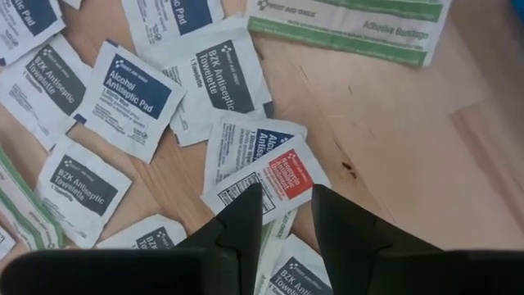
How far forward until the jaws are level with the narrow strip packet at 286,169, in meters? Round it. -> Roughly 0.03m.
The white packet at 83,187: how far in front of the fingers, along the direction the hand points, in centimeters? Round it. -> Roughly 4cm.
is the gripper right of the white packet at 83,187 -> Yes.
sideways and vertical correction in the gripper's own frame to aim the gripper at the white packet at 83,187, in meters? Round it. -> Left: 0.12m, down: 0.02m.
